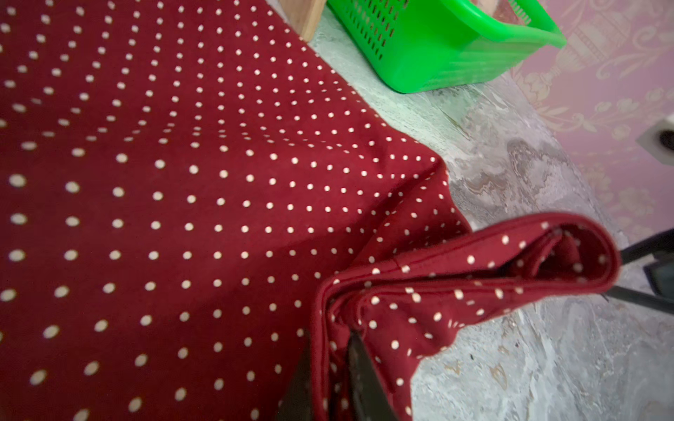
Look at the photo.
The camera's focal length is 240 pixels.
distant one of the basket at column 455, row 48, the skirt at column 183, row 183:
The basket.
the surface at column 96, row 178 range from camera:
9 cm.
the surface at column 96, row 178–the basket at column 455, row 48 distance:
26 cm.
